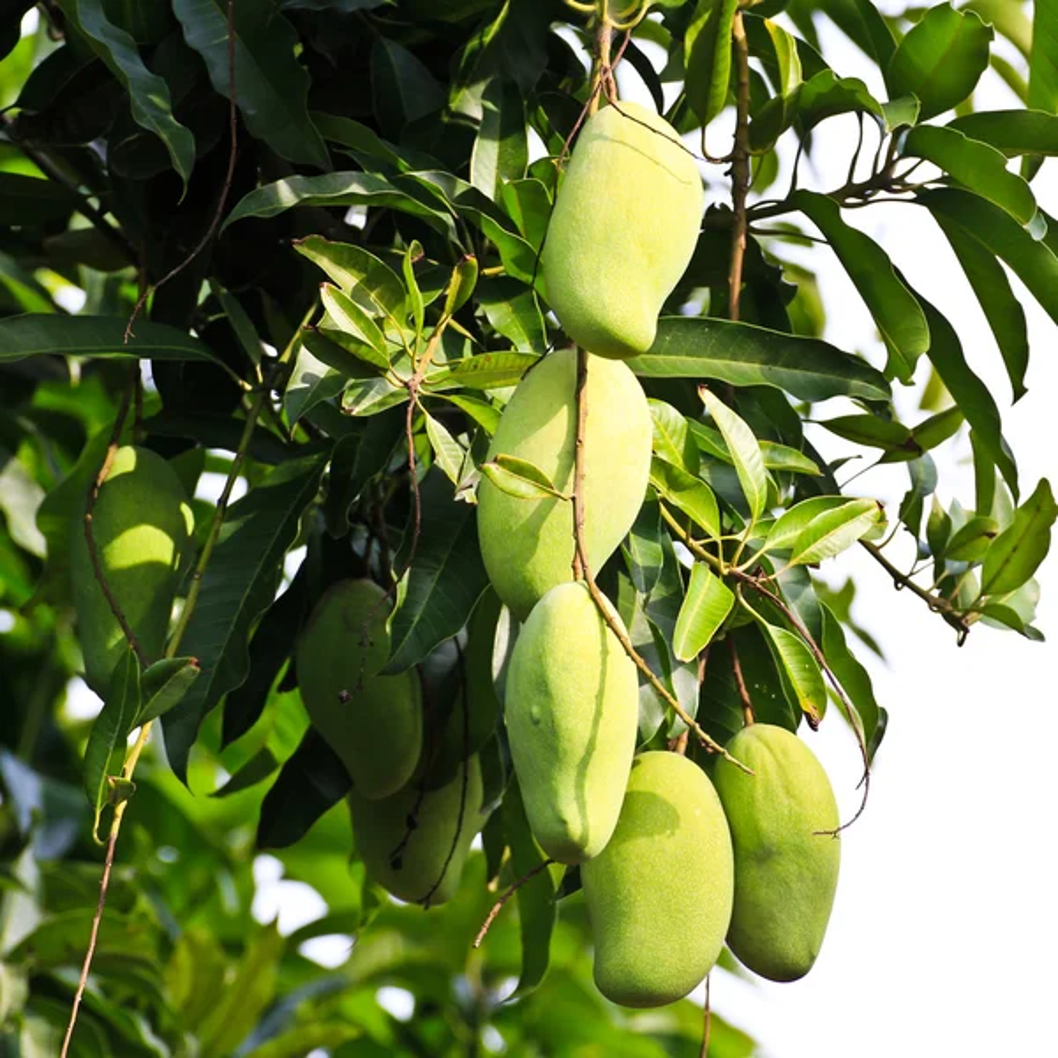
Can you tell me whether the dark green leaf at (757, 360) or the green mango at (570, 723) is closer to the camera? The green mango is closer to the camera.
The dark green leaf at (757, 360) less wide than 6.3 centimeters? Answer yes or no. Yes
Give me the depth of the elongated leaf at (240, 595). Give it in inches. 57.1 inches, roughly.
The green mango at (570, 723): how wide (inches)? It's about 2.4 inches across.
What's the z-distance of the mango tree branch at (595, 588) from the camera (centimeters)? The mango tree branch at (595, 588) sits about 112.0 centimeters away.
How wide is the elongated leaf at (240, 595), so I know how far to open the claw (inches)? Around 1.6 inches, I'd say.
